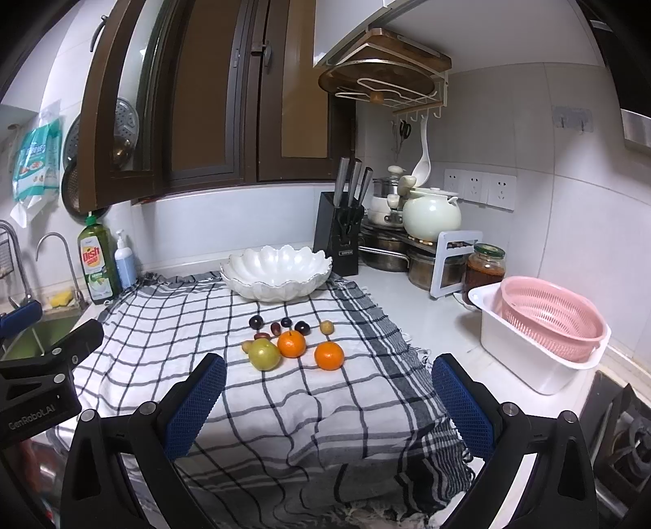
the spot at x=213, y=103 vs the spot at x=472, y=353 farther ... the spot at x=213, y=103
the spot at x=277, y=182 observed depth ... 777 mm
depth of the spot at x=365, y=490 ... 180 mm
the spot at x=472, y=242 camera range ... 577 mm
